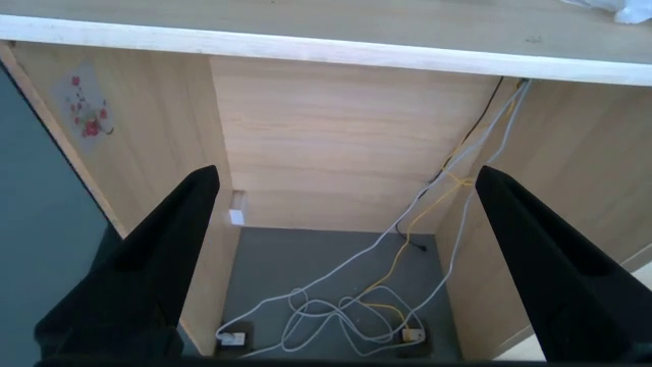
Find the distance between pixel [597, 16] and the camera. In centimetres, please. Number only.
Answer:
33
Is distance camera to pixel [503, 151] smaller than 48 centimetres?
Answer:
No.
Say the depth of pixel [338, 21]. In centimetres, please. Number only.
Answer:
27
